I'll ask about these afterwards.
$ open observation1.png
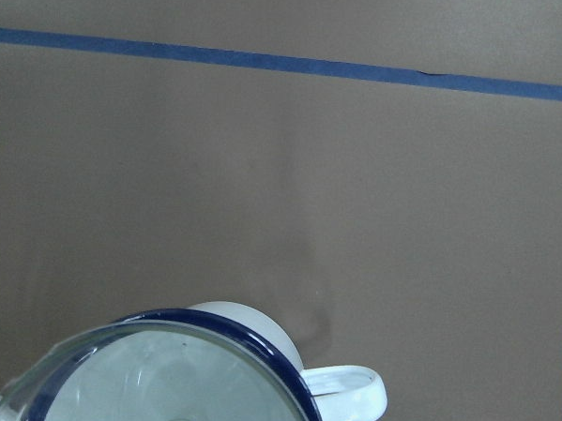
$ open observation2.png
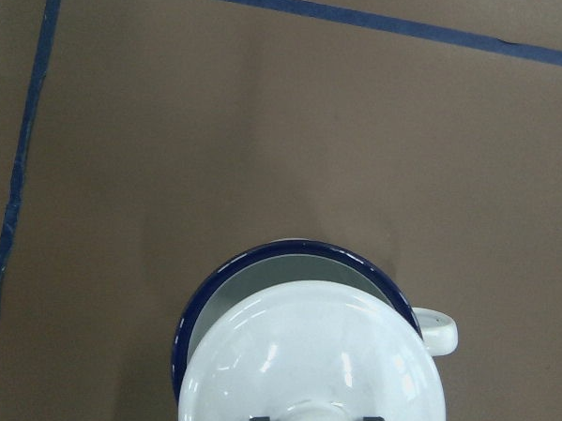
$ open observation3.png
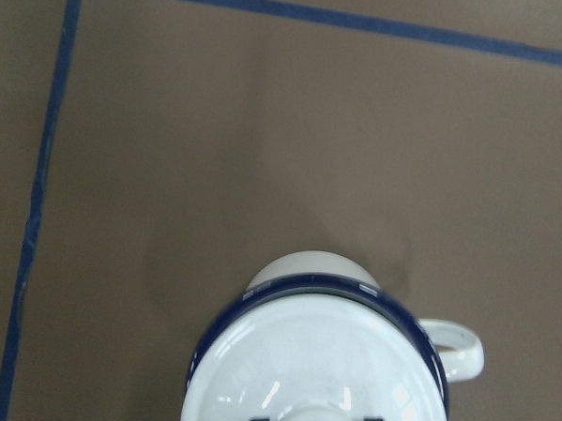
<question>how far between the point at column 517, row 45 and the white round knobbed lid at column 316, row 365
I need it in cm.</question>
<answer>approximately 24.8 cm</answer>
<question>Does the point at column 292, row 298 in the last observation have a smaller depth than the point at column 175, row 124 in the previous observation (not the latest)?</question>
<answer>yes</answer>
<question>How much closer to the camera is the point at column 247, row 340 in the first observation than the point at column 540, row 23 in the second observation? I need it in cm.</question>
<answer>10.0 cm</answer>
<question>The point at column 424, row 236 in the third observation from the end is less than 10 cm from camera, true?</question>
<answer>no</answer>
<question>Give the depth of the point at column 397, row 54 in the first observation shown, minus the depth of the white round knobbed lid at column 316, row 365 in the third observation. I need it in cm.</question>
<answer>11.3 cm</answer>
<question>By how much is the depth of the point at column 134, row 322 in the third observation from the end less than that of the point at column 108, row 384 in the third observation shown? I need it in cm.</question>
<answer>10.7 cm</answer>
